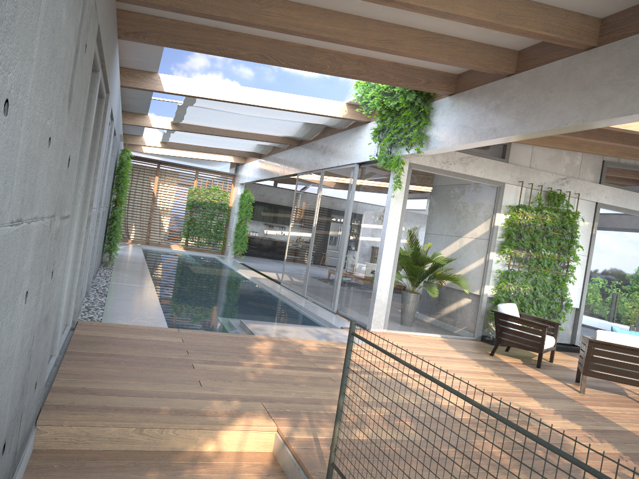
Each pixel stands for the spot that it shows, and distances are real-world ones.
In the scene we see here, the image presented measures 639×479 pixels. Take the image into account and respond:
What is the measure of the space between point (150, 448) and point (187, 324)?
3833mm

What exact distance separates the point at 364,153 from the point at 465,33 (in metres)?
4.11

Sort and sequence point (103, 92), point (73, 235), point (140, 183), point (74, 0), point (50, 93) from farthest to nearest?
1. point (140, 183)
2. point (103, 92)
3. point (73, 235)
4. point (74, 0)
5. point (50, 93)

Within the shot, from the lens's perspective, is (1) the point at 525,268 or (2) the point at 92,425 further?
(1) the point at 525,268

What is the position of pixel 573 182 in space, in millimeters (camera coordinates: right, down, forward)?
(4392, -989, 9581)

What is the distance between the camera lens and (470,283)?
358 inches

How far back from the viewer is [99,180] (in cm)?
633

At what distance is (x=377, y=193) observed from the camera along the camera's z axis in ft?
30.2

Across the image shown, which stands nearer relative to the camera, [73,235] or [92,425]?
[92,425]

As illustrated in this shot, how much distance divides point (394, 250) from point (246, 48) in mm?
3802

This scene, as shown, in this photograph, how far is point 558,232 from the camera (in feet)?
31.0

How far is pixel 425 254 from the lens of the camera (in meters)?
8.78

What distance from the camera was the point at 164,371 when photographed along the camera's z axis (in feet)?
15.4

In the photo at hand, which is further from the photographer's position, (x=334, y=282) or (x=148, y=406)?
(x=334, y=282)

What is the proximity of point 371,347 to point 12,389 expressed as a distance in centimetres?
532

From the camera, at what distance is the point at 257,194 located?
2323 centimetres

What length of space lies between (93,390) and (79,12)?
2.61m

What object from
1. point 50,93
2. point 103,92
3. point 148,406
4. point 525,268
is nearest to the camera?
point 50,93

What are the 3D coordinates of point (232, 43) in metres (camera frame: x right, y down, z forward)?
(-0.98, -2.20, 6.21)

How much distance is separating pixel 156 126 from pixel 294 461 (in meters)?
10.5

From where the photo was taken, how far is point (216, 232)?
20969 mm

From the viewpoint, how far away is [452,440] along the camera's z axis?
4082 mm

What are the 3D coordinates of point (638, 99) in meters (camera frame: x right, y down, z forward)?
(2.59, -1.14, 4.50)
